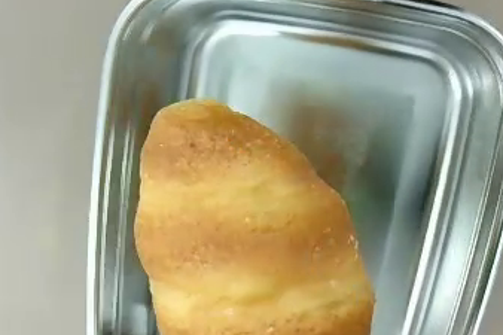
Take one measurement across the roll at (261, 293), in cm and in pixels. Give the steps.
True size ≈ 4.2 cm
Edge pixels: (157, 321), (364, 267)
Apparent size = sqrt((364 - 157)^2 + (321 - 267)^2) = 214 px
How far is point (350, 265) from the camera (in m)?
0.102
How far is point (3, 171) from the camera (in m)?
0.232
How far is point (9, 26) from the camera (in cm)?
21.6
